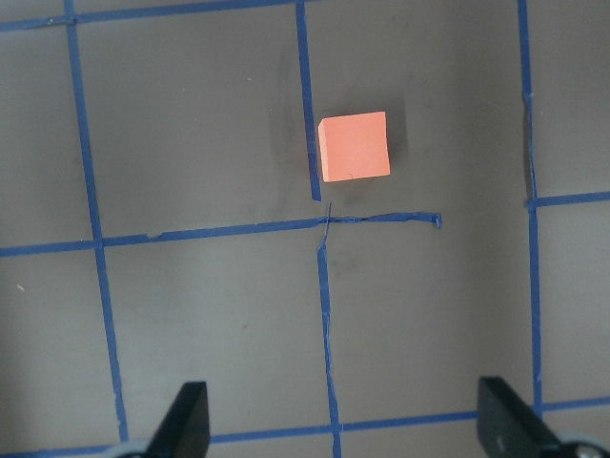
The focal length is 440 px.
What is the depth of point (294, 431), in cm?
51.6
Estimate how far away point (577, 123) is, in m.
0.484
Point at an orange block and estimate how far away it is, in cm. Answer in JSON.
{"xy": [353, 140], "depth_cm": 42.6}
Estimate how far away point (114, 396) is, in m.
0.509
